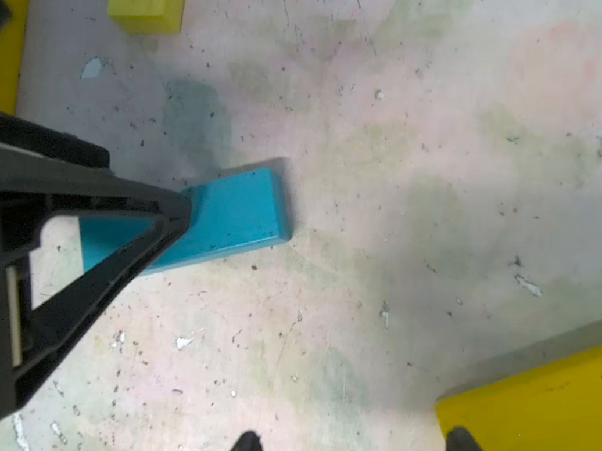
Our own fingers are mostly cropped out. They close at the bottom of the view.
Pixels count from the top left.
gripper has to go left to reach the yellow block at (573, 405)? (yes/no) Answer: No.
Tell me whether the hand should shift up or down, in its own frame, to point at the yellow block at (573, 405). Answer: down
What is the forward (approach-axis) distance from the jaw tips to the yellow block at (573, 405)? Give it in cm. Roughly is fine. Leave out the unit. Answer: 4
